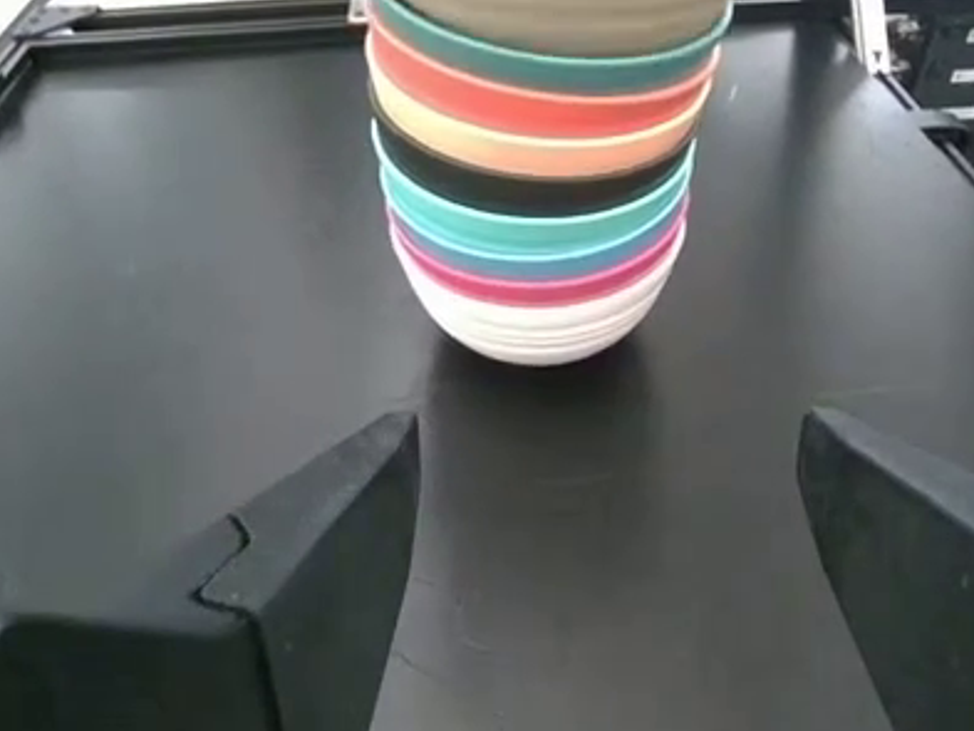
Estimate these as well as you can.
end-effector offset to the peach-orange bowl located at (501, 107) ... 2 cm left, 3 cm up and 20 cm forward
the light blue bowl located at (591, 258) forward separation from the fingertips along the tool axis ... 24 cm
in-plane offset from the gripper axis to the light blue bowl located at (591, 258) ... 1 cm right and 4 cm down
